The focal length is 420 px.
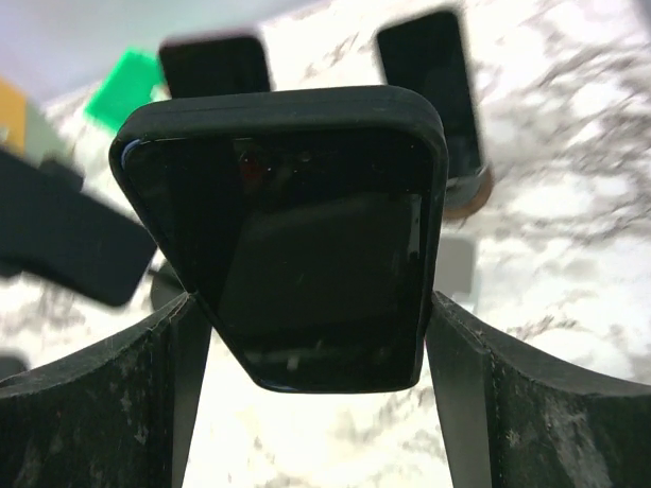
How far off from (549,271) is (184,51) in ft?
1.195

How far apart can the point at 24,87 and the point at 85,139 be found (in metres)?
0.171

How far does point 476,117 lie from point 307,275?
292 millimetres

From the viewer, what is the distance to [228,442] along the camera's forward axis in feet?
1.481

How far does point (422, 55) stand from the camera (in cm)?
33.3

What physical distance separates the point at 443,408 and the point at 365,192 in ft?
0.226

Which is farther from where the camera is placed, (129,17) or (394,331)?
(129,17)

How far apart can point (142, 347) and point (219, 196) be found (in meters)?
0.038

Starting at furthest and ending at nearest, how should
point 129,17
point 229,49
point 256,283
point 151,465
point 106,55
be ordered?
point 106,55, point 129,17, point 229,49, point 256,283, point 151,465

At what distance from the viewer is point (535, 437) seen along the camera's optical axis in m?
0.064

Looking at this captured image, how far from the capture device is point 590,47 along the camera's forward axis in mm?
450

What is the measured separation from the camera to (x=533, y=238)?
41.0 centimetres

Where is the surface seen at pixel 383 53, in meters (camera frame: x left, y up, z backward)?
(-0.048, 0.156, -0.338)

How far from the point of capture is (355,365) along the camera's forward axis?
6.29 inches

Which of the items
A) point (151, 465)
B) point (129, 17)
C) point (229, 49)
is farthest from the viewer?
point (129, 17)

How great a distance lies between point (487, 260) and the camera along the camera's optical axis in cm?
41.8

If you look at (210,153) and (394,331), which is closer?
(210,153)

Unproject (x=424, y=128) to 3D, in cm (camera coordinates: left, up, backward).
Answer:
(-1.9, 2.2, -8.1)

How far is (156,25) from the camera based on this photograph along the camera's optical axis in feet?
2.102

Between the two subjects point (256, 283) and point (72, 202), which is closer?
point (256, 283)

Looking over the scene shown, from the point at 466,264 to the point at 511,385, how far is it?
0.268 m

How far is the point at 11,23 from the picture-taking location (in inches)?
24.41

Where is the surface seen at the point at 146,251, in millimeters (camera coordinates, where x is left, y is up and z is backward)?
(136, -6, -317)
